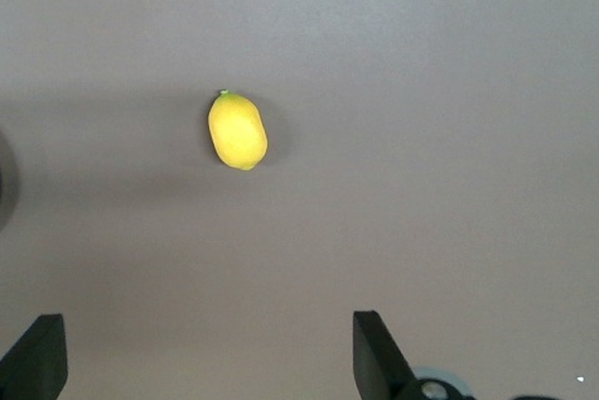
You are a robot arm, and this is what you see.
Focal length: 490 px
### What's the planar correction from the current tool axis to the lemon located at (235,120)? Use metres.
Right by 0.006 m, then up by 0.039 m.

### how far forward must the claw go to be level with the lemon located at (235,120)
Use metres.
0.372 m.

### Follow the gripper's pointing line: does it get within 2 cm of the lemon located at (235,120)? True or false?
False.

